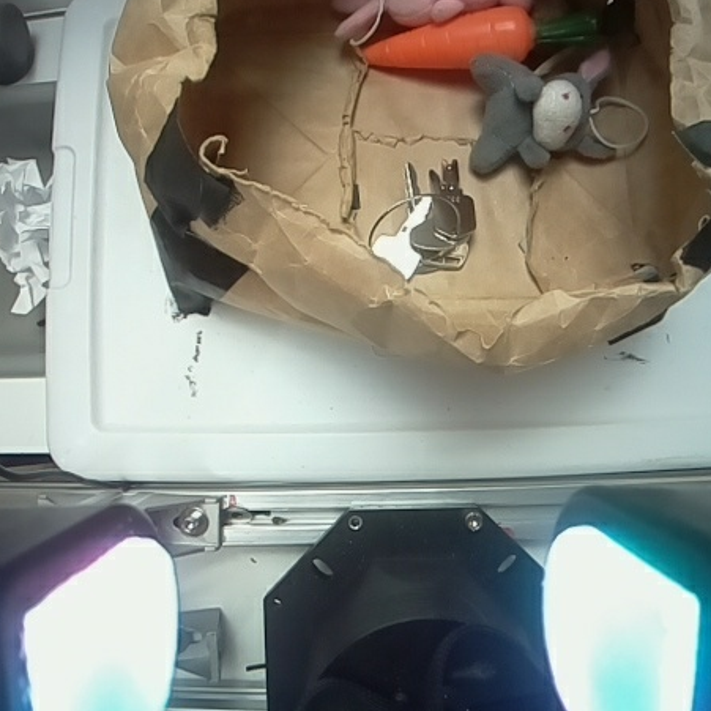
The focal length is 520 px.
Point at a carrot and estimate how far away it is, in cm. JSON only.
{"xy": [450, 38], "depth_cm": 26.7}
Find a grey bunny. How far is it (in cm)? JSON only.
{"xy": [533, 109], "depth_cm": 25.5}
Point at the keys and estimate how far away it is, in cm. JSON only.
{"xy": [429, 229], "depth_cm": 28.8}
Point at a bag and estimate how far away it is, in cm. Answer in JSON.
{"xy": [338, 257], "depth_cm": 17.2}
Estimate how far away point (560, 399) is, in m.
0.282
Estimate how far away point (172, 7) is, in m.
0.184
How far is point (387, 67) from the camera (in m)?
0.291
